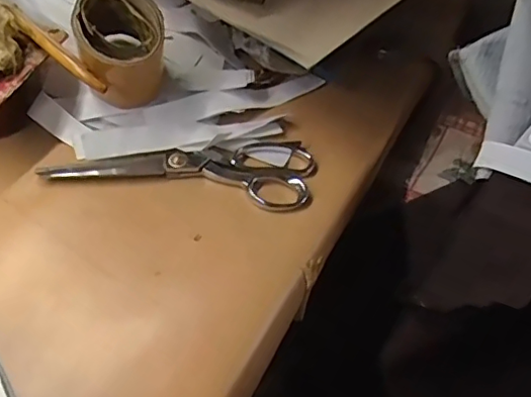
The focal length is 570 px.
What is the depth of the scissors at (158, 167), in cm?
51.3
